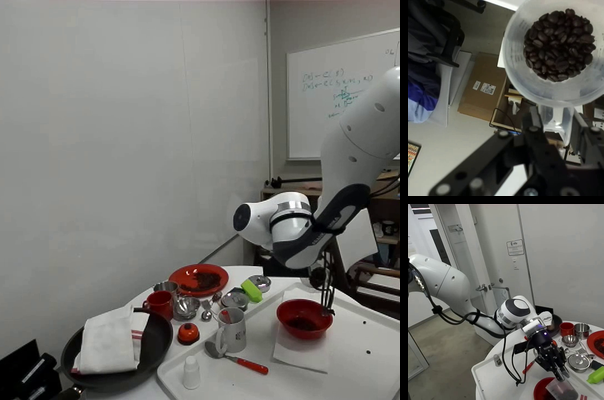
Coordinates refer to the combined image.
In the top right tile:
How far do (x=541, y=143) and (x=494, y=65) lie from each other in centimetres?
203.4

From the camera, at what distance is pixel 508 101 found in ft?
5.865

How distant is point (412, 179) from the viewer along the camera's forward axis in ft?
7.823

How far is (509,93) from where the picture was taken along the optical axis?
1.582m

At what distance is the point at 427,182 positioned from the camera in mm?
2330

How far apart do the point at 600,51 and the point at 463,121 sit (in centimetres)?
231.7

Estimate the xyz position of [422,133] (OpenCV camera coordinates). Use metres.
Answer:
(-1.020, 0.438, 2.485)

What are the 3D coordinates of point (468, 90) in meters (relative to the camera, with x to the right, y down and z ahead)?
(-0.382, -0.081, 2.093)

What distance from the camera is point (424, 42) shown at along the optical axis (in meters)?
1.132

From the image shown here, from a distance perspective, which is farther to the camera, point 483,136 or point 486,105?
point 483,136

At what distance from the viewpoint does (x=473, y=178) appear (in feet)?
0.290

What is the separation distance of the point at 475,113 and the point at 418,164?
3.375 ft

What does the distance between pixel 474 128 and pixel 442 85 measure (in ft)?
3.262

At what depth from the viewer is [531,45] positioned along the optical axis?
161mm

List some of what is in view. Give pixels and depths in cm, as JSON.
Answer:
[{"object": "person", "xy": [408, 89], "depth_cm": 130.9}]

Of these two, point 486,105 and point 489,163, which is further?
point 486,105

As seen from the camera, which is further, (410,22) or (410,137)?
(410,137)

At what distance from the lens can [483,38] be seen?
1.948 metres
